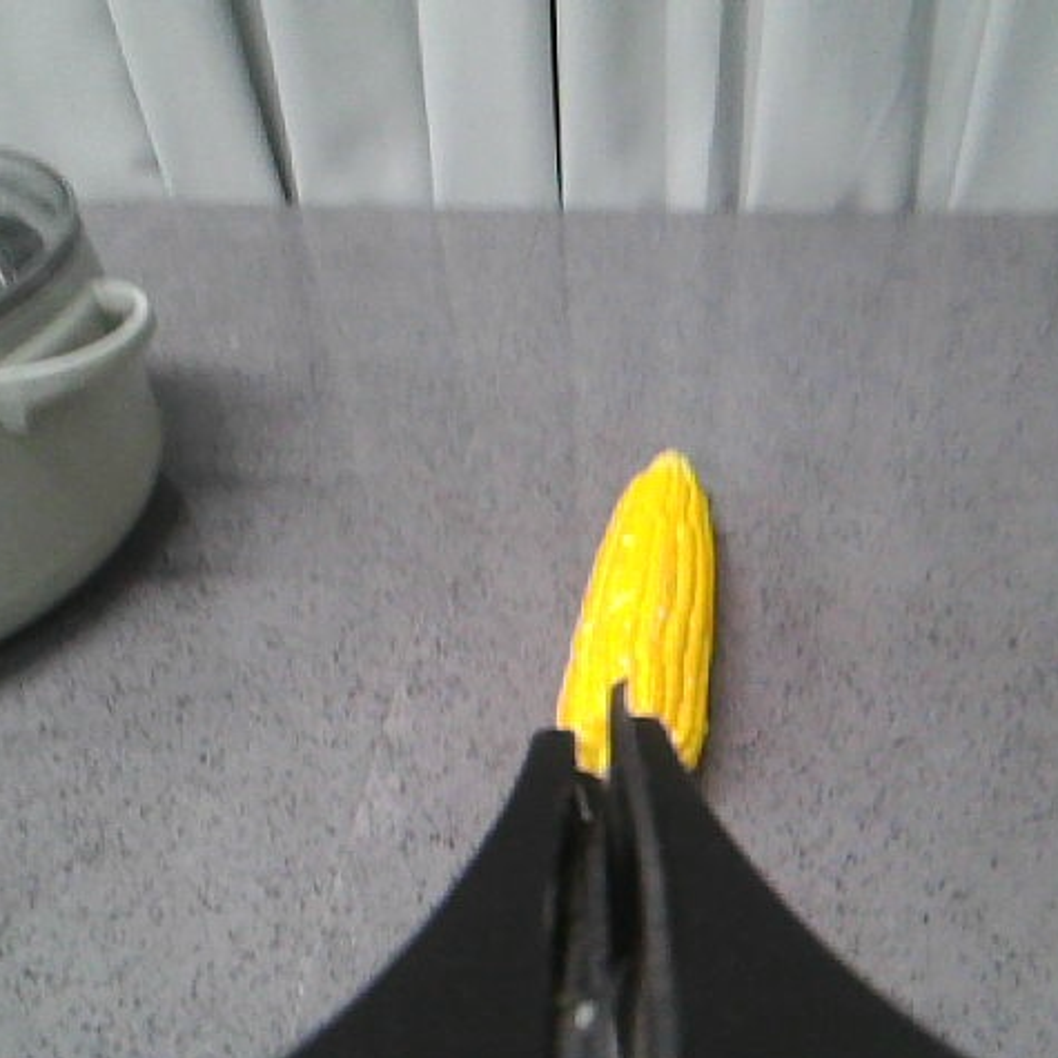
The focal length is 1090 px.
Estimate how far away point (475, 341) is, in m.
0.627
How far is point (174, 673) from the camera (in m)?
0.431
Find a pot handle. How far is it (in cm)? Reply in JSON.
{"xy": [65, 357], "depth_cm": 38.3}
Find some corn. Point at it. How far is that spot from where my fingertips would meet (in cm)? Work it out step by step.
Where the fingertips would meet: at (609, 809), depth ≈ 11.7 cm
Corn: at (649, 602), depth ≈ 38.8 cm
Forward = object depth − fingertip depth = 38.8 − 11.7 = 27.1 cm
Right of the fingertips ≈ 2.1 cm
Down from the fingertips ≈ 0.1 cm
Distance = √(forward² + right² + down²) = √(27.1² + 2.1² + 0.1²) = 27.2 cm
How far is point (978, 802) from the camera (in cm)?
37.5
